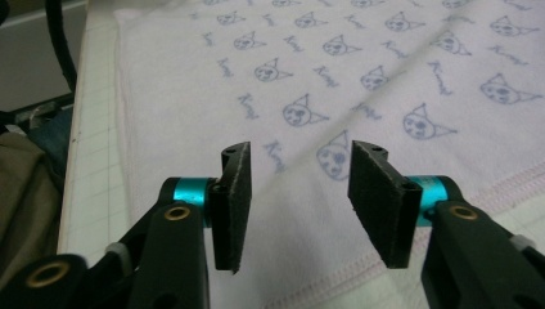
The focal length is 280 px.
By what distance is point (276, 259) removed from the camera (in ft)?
0.429

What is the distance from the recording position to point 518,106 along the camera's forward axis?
0.549 ft

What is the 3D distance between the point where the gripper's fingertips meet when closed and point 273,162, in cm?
5.5

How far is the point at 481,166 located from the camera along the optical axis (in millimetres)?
146

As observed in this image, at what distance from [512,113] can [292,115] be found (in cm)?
13.1

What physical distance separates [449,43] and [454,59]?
0.022 m

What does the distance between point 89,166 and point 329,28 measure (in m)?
0.224

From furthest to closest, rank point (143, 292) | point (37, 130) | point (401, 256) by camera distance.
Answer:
point (37, 130)
point (401, 256)
point (143, 292)

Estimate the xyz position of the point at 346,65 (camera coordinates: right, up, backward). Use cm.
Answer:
(5.7, 6.8, -21.4)

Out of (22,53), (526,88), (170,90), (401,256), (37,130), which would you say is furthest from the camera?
(22,53)

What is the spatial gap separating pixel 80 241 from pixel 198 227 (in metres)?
0.130

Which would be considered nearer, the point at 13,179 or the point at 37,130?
the point at 13,179

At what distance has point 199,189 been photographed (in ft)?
0.258

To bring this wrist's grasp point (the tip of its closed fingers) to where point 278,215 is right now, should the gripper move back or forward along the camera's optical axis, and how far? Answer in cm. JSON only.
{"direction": "forward", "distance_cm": 3.2}

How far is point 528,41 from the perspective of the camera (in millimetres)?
203

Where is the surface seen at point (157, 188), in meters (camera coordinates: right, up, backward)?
(-0.068, -0.021, -0.166)

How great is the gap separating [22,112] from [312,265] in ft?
4.667

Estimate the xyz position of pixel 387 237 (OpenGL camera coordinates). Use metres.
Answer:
(0.031, -0.023, -0.076)

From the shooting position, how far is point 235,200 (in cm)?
7.5

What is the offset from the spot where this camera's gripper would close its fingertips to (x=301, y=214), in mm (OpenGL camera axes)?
(6, -24, -31)

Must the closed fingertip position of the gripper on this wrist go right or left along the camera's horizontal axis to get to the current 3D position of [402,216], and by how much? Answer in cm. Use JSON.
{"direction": "right", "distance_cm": 2.4}

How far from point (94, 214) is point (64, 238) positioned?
1.9 centimetres

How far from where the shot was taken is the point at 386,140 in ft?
0.521

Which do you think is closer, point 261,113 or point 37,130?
point 261,113

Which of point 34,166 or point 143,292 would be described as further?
point 34,166

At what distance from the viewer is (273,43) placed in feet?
0.822

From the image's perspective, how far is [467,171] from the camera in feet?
0.477
